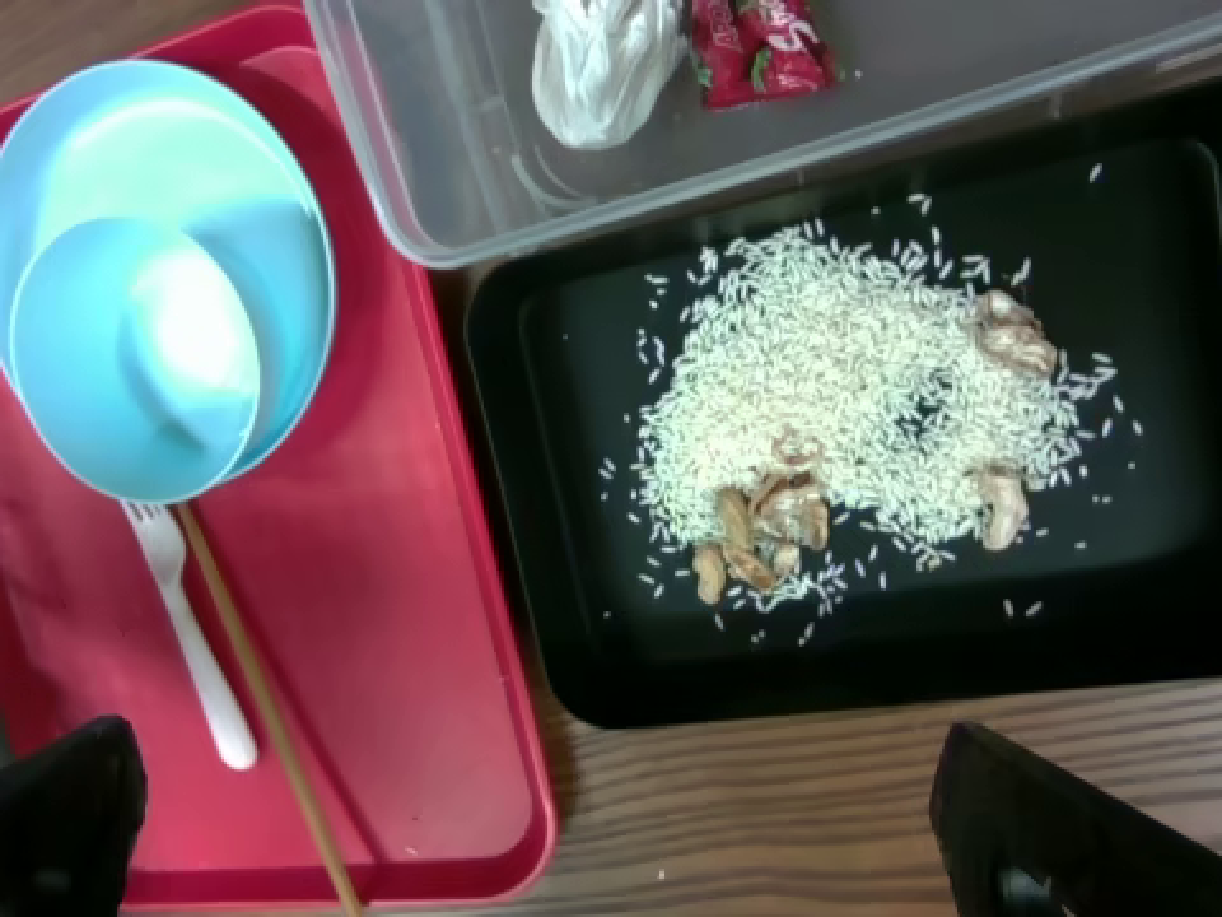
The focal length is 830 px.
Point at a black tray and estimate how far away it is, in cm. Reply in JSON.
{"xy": [1187, 250], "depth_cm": 27.8}
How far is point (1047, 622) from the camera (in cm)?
31.2
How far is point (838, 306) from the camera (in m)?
0.308
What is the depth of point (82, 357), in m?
0.373
